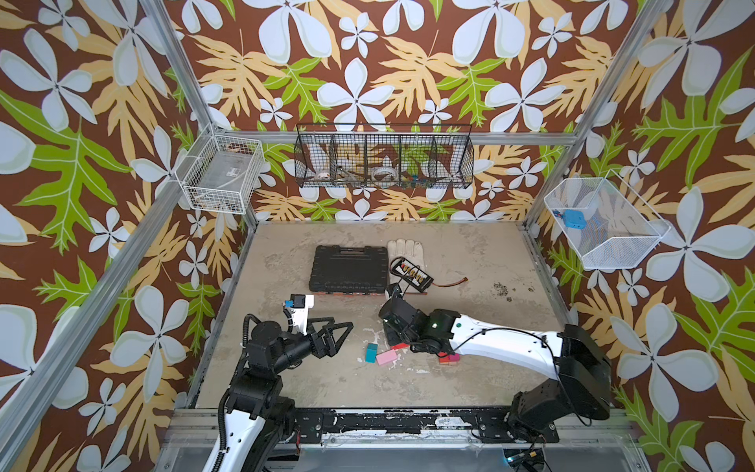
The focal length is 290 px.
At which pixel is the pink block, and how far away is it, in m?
(388, 356), 0.867 m
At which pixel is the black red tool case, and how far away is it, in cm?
(334, 270), 101.2 cm
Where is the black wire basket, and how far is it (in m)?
(367, 155), 0.982 m
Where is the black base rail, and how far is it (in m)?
(482, 425), 0.756 m
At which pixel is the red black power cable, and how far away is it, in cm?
(465, 279), 104.6 cm
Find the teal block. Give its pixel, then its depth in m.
(370, 356), 0.869 m
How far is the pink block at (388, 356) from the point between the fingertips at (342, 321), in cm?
23.9
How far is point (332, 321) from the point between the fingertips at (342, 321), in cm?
4.8
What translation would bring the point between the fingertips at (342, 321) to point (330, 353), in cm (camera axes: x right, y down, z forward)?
-1.4, 4.6, -9.6
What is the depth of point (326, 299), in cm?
99.4
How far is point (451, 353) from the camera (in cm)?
56.8
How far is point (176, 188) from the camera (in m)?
0.741
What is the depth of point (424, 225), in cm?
122.3
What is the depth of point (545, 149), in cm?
100.3
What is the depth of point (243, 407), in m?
0.526
